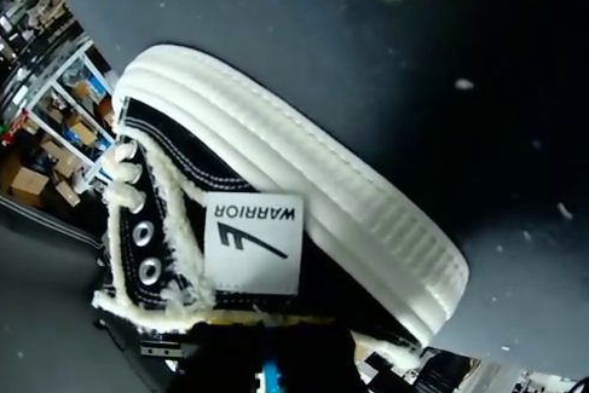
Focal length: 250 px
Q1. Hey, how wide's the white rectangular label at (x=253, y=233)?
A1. 35 mm wide.

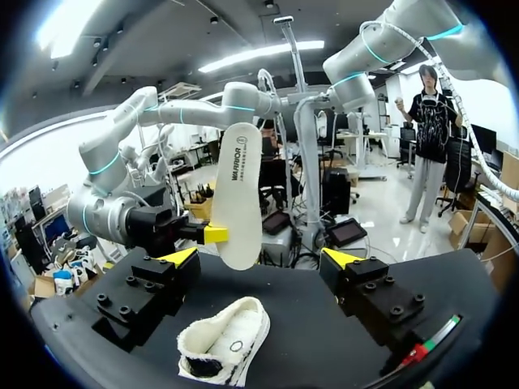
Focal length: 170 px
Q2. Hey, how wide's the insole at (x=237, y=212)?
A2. 72 mm wide.

